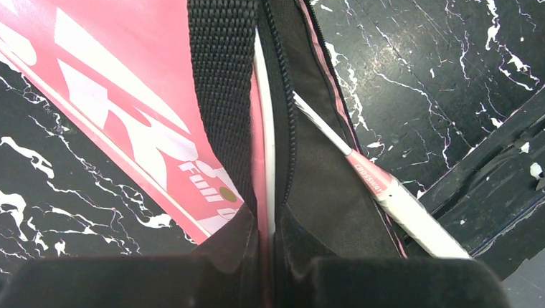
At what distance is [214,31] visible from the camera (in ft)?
0.299

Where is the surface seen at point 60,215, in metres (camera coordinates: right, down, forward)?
(-0.204, 0.060, 0.294)

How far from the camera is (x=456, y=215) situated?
0.331 metres

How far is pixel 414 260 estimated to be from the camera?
0.109 feet

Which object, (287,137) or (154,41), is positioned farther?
(154,41)

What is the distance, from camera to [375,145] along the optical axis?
11.83 inches

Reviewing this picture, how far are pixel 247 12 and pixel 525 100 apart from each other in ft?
1.092

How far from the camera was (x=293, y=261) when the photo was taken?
0.071m

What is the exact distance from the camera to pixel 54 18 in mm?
236

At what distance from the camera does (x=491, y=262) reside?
0.343 m

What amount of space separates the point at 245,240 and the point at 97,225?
0.888ft

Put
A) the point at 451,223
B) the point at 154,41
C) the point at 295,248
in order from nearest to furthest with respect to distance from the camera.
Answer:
the point at 295,248 < the point at 154,41 < the point at 451,223

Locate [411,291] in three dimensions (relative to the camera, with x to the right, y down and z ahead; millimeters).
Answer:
(14, 14, 31)

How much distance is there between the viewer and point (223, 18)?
0.089 metres

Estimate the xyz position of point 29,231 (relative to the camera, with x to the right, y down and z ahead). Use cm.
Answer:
(-23.6, 7.6, 29.5)

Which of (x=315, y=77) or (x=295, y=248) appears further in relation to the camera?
(x=315, y=77)

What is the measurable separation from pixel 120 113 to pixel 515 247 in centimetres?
42.9

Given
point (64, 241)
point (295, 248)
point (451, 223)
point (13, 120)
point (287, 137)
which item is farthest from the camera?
point (451, 223)

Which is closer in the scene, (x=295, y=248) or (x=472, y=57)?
(x=295, y=248)

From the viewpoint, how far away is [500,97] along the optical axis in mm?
299

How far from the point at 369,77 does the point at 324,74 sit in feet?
0.161

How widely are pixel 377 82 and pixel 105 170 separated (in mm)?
263

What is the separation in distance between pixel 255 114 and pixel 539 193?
37.6 cm
